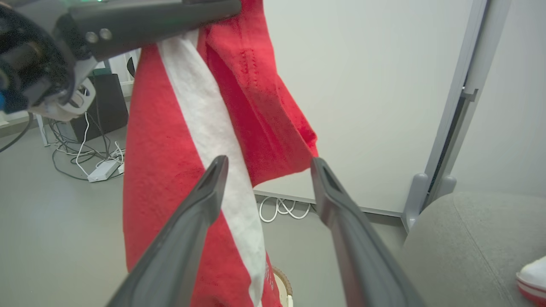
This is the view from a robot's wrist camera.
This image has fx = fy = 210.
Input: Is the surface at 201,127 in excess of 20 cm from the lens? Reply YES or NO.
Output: NO
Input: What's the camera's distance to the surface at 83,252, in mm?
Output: 671 mm
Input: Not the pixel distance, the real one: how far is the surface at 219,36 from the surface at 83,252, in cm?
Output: 91.9 cm
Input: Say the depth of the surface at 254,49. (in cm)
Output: 10.8 cm
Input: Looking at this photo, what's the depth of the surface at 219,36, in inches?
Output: 4.3 in
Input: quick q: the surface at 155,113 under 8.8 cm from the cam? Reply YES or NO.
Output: NO
